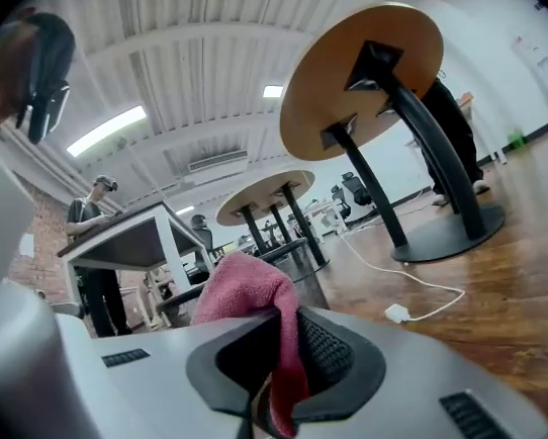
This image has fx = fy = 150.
Where along the depth axis is the point at (292, 116), counting from the camera?
56.1 centimetres
Which is nearest the camera out of the point at (165, 218) and the point at (408, 276)?
the point at (408, 276)
Pick the farther one: the point at (193, 164) or the point at (234, 111).
the point at (193, 164)
Please determine how far apart the point at (341, 177) and the point at (376, 293) are.
389.5 centimetres
I'm trying to figure out if the point at (376, 293) or the point at (341, 177) is closer to the camera. Which?
the point at (376, 293)
How far from the point at (193, 164) is the point at (165, 218)?
307.8 centimetres
